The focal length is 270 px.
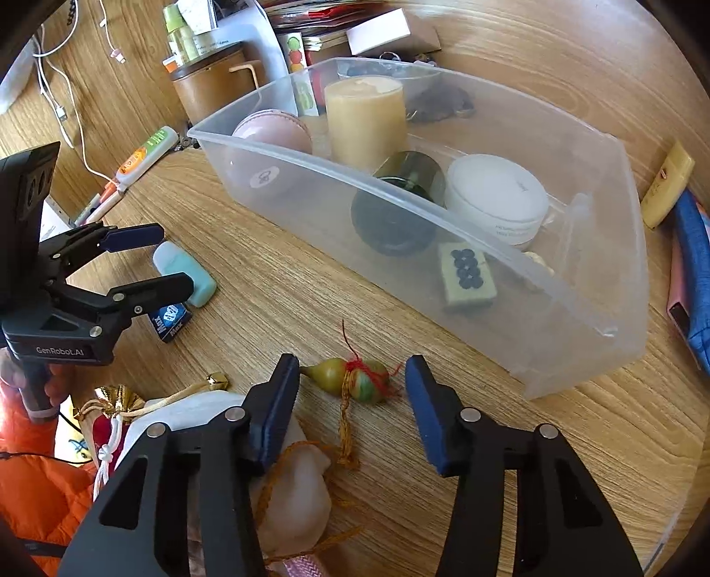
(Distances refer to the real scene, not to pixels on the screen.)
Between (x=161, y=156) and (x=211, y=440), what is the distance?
0.40m

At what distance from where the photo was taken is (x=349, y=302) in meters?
0.15

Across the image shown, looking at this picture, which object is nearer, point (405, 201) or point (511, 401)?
point (405, 201)

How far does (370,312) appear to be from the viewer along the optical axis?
14.4cm

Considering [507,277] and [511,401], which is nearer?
[507,277]

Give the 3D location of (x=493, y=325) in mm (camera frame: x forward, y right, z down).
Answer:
(96, 55, 11)

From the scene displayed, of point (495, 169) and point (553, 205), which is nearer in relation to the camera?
point (495, 169)

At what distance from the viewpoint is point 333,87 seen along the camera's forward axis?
0.15m

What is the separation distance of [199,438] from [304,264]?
11.7cm

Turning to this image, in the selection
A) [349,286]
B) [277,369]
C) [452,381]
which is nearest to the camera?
[277,369]

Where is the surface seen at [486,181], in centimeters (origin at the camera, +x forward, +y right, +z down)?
(13.5, 7.8, -6.6)

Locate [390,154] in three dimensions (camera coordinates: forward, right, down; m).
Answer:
(0.171, 0.027, -0.097)

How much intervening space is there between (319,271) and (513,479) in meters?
0.15

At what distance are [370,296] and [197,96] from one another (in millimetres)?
280

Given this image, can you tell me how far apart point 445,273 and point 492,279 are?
2.0cm

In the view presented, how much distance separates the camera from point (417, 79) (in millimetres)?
164

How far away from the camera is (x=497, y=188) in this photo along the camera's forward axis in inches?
5.17

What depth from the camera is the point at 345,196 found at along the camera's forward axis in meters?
0.10

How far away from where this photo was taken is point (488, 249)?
0.07m

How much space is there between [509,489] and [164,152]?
491 millimetres

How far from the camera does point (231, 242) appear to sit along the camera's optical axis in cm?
18.2

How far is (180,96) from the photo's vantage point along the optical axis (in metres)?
0.20

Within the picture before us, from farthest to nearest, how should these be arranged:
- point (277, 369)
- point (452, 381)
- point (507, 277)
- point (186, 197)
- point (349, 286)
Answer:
point (186, 197)
point (349, 286)
point (452, 381)
point (277, 369)
point (507, 277)
